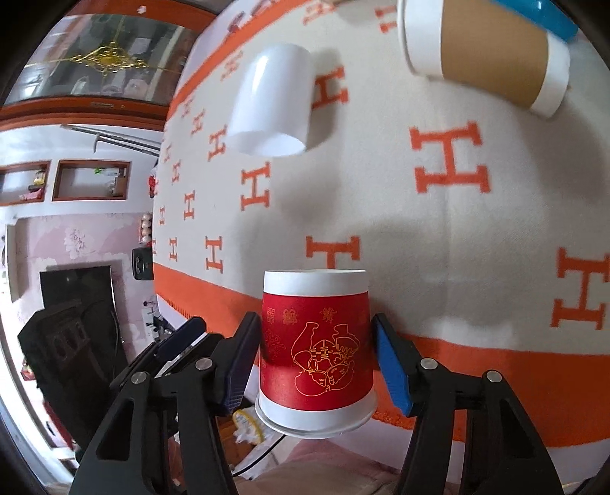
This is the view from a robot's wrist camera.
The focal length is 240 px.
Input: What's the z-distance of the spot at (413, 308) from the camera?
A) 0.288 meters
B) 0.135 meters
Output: B
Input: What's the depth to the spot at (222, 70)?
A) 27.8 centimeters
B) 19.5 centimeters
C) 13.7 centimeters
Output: A
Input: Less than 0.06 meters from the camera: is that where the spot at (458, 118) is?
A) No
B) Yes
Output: A
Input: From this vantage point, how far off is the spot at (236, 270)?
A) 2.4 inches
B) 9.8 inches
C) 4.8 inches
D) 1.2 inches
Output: B
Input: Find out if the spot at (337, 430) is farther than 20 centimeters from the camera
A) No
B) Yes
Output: A
